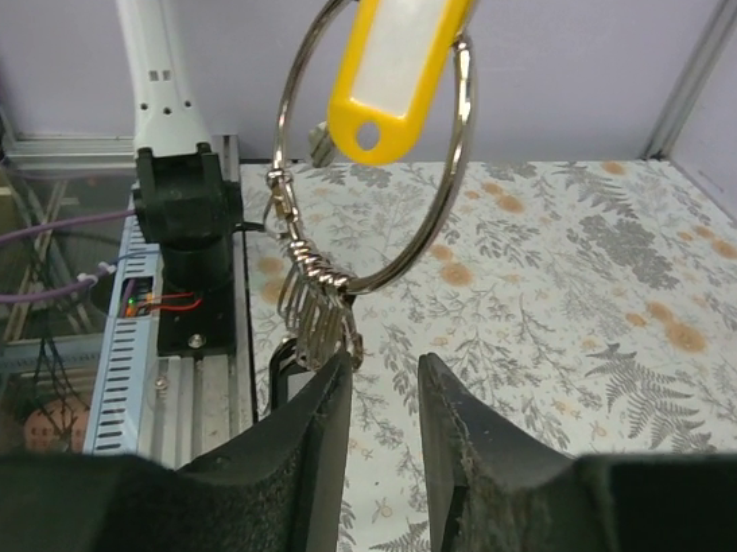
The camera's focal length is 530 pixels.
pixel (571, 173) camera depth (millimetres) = 811
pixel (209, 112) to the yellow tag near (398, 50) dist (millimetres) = 714
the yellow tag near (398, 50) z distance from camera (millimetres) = 107
